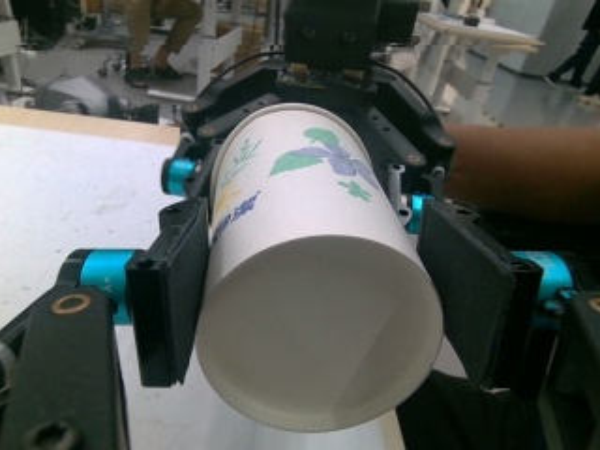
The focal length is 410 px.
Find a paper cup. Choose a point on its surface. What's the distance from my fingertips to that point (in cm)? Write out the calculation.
Where the fingertips would meet: at (312, 251), depth ≈ 11.4 cm
Paper cup: at (319, 325), depth ≈ 8.4 cm
Ahead = object depth − fingertip depth = 8.4 − 11.4 = -3.0 cm
Right of the fingertips ≈ -0.1 cm
Down from the fingertips ≈ 1.3 cm
Straight-line distance = √(ahead² + right² + down²) = √((-3.0)² + (-0.1)² + 1.3²) = 3.3 cm
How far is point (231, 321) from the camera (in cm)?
8.4
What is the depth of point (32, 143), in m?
0.45
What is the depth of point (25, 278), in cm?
27.6
